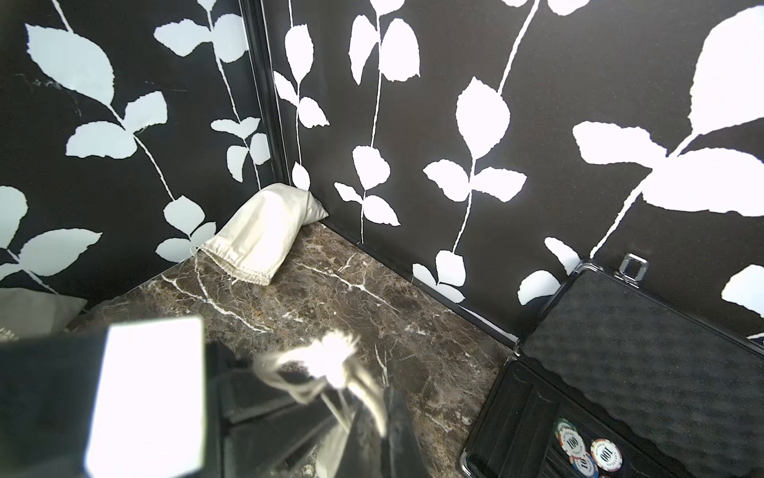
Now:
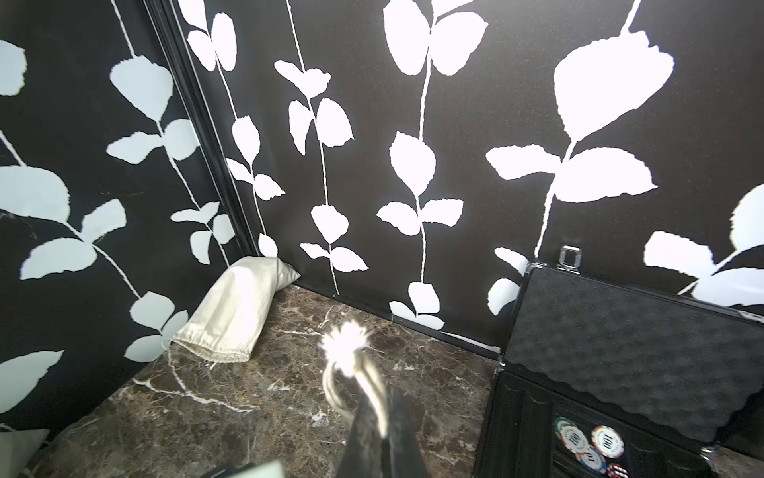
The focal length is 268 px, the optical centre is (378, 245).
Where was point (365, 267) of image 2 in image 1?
[397, 222]
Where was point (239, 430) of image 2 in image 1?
[252, 346]
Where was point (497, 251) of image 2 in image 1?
[547, 241]
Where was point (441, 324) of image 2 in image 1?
[460, 298]
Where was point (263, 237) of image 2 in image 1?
[297, 166]
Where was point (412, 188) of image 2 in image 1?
[472, 149]
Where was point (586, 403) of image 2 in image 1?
[595, 414]
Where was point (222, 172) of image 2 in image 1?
[267, 86]
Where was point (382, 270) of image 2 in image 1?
[413, 230]
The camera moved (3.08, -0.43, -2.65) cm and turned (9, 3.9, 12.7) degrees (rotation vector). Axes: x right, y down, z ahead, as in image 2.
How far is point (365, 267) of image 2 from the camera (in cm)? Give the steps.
Match in image 1: (397, 222)
Lens distortion: small
Without the rotation = (397, 222) rotated by (-9, -3.9, -12.7) degrees = (378, 262)
Shift in x = 378 - 365 = 13 px
Pixels from centre = 378 - 378 = 0 px
Depth = (focal length × move right - pixels from centre × move ahead) / shift = (268 × 3.08 - 0 × (-2.65)) / 13 = (825.44 - 0) / 13 = 825.44 / 13 = 63.5 cm
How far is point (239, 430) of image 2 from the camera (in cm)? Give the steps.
Match in image 1: (252, 346)
Lens distortion: small, but non-square pixels can throw off triangulation
Estimated depth ≈ 47.3 cm
